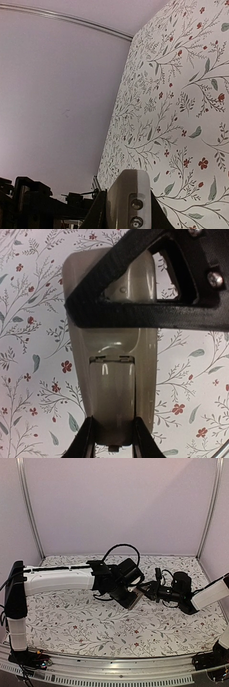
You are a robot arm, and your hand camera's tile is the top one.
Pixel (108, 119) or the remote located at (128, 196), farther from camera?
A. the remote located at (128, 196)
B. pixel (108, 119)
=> B. pixel (108, 119)
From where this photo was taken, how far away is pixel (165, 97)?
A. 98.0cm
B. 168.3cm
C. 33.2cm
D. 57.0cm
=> C. 33.2cm
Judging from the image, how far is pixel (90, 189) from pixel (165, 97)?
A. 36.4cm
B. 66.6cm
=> B. 66.6cm
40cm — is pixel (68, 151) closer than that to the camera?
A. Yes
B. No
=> B. No
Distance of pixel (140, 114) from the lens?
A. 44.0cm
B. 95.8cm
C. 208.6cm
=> A. 44.0cm
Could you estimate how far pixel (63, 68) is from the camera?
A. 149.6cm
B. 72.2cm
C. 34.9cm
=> B. 72.2cm
